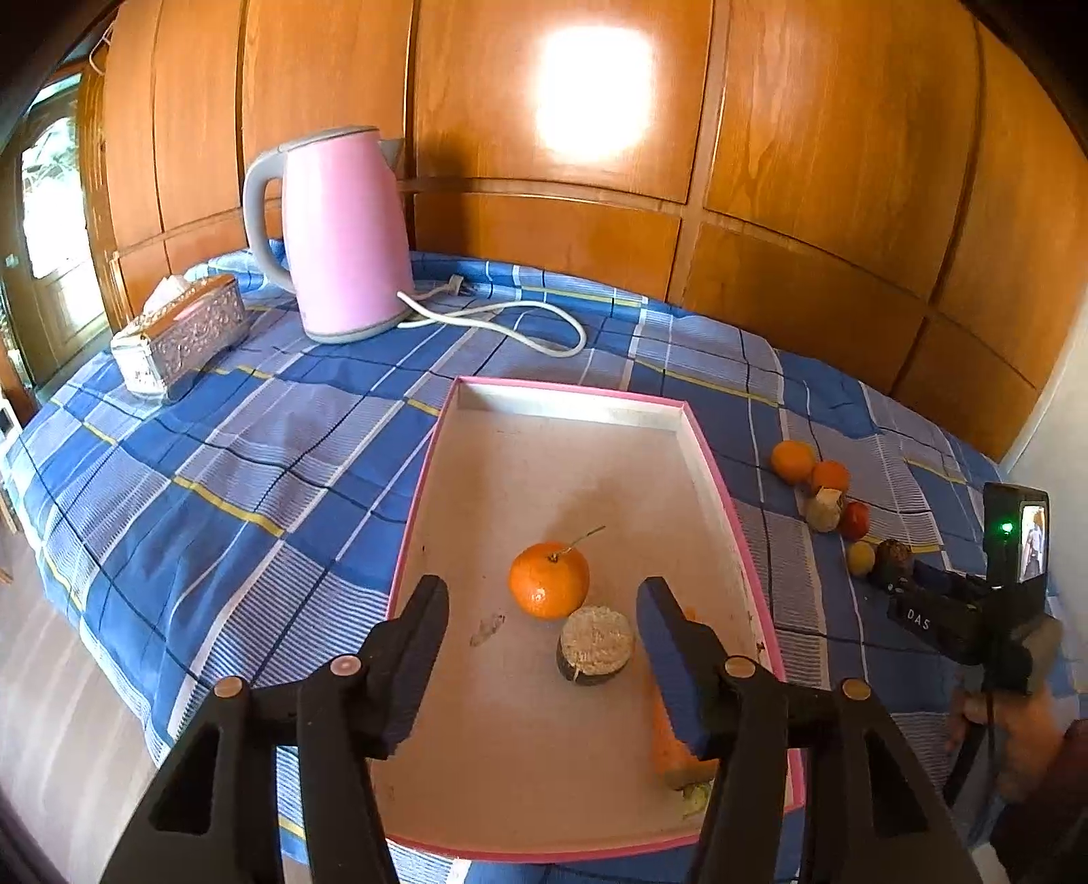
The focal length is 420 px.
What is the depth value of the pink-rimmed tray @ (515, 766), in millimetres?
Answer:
Around 152 millimetres.
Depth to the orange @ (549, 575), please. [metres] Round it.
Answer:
Around 0.19 metres.
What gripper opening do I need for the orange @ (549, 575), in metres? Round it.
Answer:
Around 0.04 metres.
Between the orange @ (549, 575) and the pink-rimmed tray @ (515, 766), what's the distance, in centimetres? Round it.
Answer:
Around 9 centimetres.
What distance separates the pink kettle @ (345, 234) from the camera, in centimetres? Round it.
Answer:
Around 34 centimetres.
